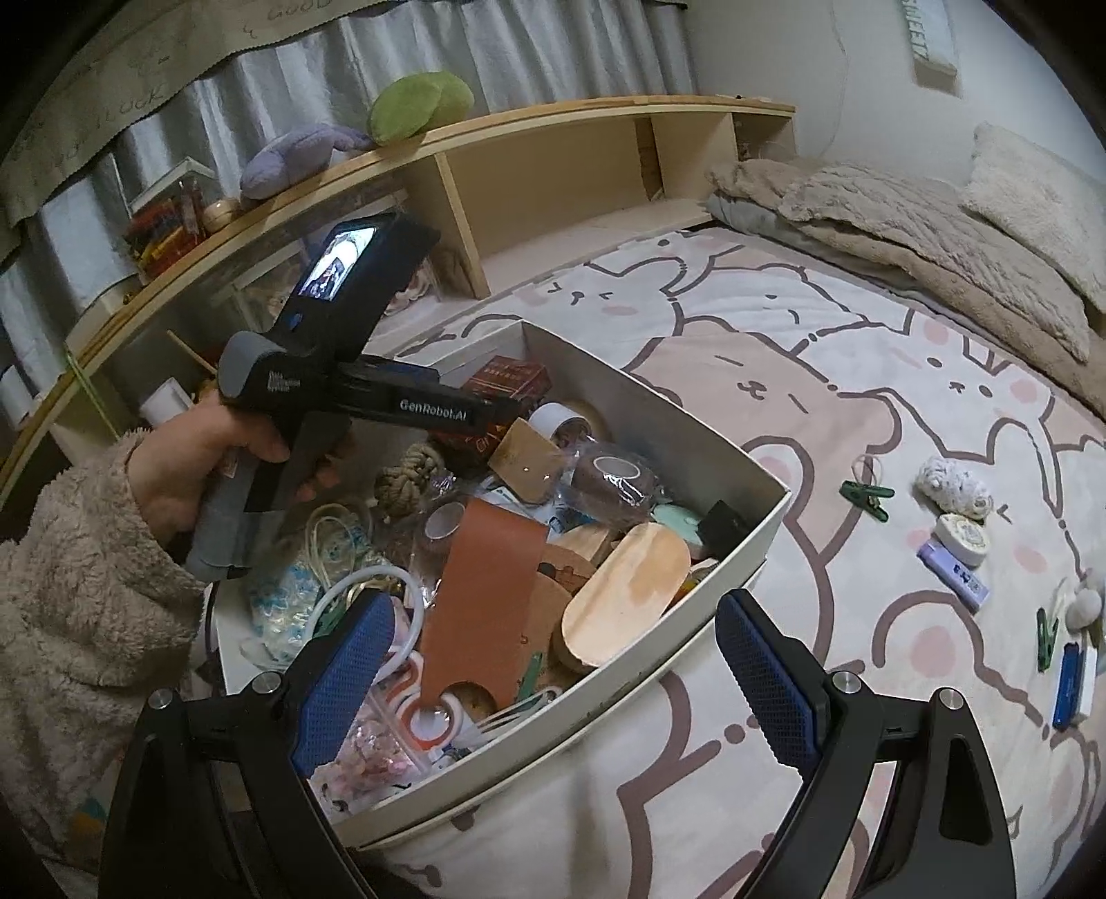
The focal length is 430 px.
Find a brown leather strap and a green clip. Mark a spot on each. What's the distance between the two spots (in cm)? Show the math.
Brown leather strap: at (474, 628), depth ≈ 19.1 cm
Green clip: at (865, 497), depth ≈ 29.2 cm
Gap across the image ≈ 30.4 cm
Depth gap = 29.2 − 19.1 = 10.1 cm
Distance = √(gap across the image² + depth gap²) = √(30.4² + 10.1²) = 32.0 cm
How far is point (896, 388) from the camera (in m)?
0.37
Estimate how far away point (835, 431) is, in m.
0.36
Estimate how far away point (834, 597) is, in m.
0.25
